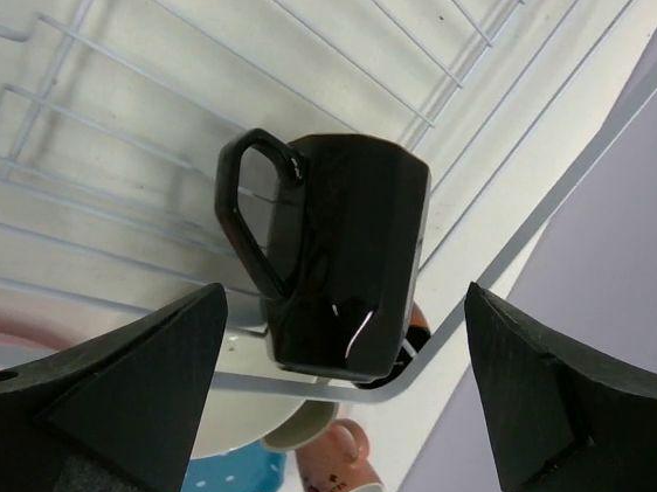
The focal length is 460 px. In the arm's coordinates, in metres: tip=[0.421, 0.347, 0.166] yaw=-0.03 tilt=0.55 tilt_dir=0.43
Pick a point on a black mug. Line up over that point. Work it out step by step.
Black mug: at (348, 215)
Going straight down, the gripper lands at: (224, 130)
Gap right in the picture ≈ 0.032 m
Gap up in the picture ≈ -0.014 m
Picture right, in the arm's axes = (cos(yaw), sin(yaw)) = (cos(-0.03), sin(-0.03)) = (1.000, -0.030)
Picture up, in the arm's axes = (-sin(yaw), cos(yaw)) = (0.030, 1.000)
Move = gap right × picture right + gap up × picture up = 0.032 × (1.000, -0.030) + (-0.014) × (0.030, 1.000) = (0.032, -0.015) m
New position = tip + move = (0.421, 0.347) + (0.032, -0.015) = (0.453, 0.332) m
Distance to move = √(0.032² + (-0.015)²) = 0.035 m
Lined up before the move (within 0.02 m)? 0.035 ≥ 0.02, so no
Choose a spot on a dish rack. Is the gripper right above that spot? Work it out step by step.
Dish rack: at (123, 71)
Going straight down, the gripper lands at: (224, 130)
Gap right in the picture ≈ -0.041 m
Gap up in the picture ≈ 0.040 m
Picture right, in the arm's axes = (cos(yaw), sin(yaw)) = (cos(-0.03), sin(-0.03)) = (1.000, -0.030)
Picture up, in the arm's axes = (-sin(yaw), cos(yaw)) = (0.030, 1.000)
Move = gap right × picture right + gap up × picture up = -0.041 × (1.000, -0.030) + 0.040 × (0.030, 1.000) = (-0.040, 0.041) m
New position = tip + move = (0.421, 0.347) + (-0.040, 0.041) = (0.381, 0.388) m
Distance to move = √((-0.040)² + 0.041²) = 0.057 m
Lined up (within 0.02 m)? 0.057 ≥ 0.02, so no
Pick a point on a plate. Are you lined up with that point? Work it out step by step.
Plate: at (229, 486)
Going straight down, the gripper lands at: (224, 130)
Gap right in the picture ≈ -0.063 m
Gap up in the picture ≈ -0.347 m
Picture right, in the arm's axes = (cos(yaw), sin(yaw)) = (cos(-0.03), sin(-0.03)) = (1.000, -0.030)
Picture up, in the arm's axes = (-sin(yaw), cos(yaw)) = (0.030, 1.000)
Move = gap right × picture right + gap up × picture up = -0.063 × (1.000, -0.030) + (-0.347) × (0.030, 1.000) = (-0.073, -0.345) m
New position = tip + move = (0.421, 0.347) + (-0.073, -0.345) = (0.348, 0.002) m
Distance to move = √((-0.073)² + (-0.345)²) = 0.353 m
Lined up (within 0.02 m)? 0.353 ≥ 0.02, so no
